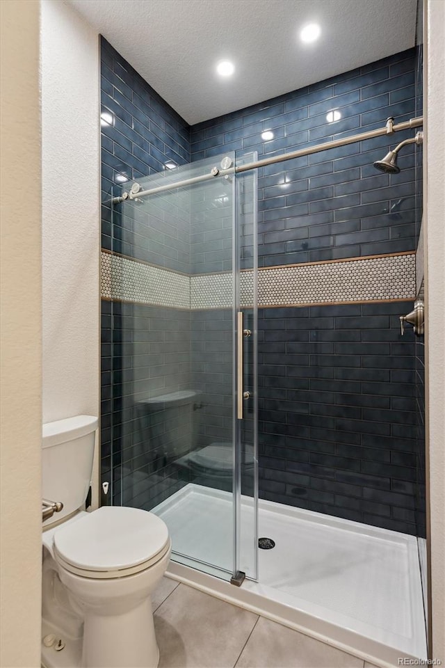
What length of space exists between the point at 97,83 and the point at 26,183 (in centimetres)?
182

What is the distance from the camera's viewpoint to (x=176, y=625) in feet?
4.74

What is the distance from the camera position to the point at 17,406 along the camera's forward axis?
54 cm

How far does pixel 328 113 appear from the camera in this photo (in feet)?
7.42

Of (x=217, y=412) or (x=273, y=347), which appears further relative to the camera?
(x=273, y=347)

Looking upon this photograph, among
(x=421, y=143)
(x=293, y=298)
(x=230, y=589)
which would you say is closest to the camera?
(x=421, y=143)

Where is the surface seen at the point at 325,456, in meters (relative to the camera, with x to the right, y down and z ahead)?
(0.68, 0.80, 2.25)

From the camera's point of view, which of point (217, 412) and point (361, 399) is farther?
point (361, 399)

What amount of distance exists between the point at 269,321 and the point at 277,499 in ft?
4.08

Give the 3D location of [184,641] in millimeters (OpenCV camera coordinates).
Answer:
(-151, 1222, 1367)

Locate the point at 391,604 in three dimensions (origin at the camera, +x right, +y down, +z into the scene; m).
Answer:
(0.77, 1.23, 1.56)

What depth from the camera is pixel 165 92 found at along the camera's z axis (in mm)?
2402

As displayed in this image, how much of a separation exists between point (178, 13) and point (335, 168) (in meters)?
1.21

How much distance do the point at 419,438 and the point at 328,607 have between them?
0.85 meters

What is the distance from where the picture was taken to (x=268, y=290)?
8.01 ft

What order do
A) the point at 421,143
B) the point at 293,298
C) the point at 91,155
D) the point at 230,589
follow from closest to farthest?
1. the point at 421,143
2. the point at 230,589
3. the point at 91,155
4. the point at 293,298

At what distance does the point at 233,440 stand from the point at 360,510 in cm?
113

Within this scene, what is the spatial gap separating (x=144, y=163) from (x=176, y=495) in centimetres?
206

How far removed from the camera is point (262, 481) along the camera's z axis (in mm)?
2455

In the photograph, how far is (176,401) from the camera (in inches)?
75.1

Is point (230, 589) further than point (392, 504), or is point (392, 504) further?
point (392, 504)

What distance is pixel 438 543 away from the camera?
0.86 m

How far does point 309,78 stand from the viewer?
2.26 m
